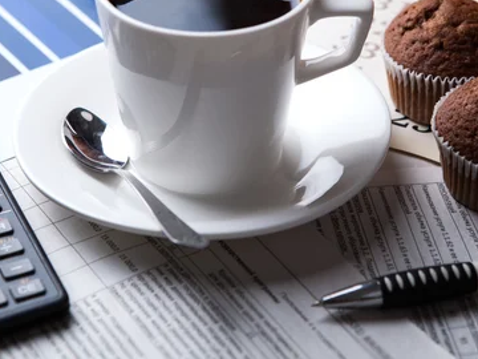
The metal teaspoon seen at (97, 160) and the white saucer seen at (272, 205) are 7.0 centimetres apart.
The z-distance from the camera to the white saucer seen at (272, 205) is 52.1 centimetres.
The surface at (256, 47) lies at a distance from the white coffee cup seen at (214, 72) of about 1.7 centimetres.
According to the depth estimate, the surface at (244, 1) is 53.1 centimetres from the camera.
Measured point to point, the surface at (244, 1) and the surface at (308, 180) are 7.1 centimetres apart.
